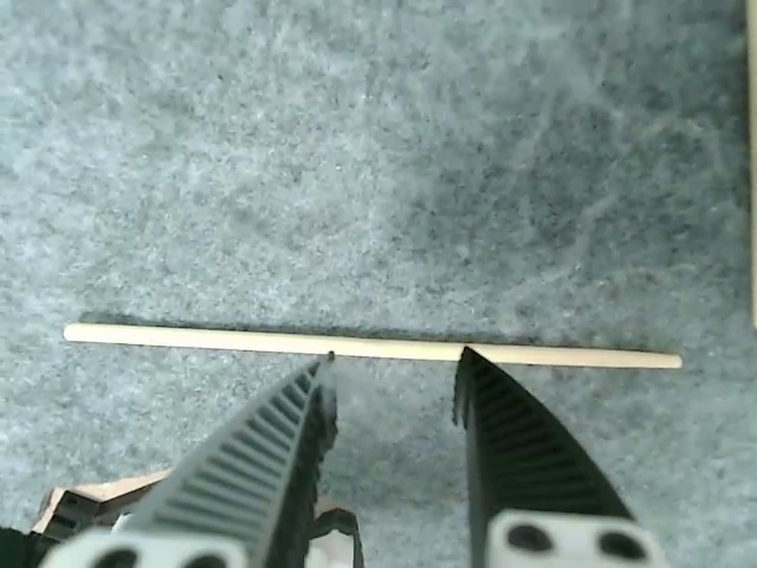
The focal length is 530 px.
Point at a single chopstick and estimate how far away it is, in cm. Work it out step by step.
Position in the image: (355, 343)
Endpoints: (64, 331), (682, 363)
Apparent size = √((682 - 64)² + (363 - 331)²) = 619 px
True size ≈ 20.0 cm
Distance = focal length × true size / apparent size = 530 × 20.0 / 619 = 17.1 cm
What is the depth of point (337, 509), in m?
0.22
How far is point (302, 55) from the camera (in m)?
0.13
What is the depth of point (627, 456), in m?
0.20
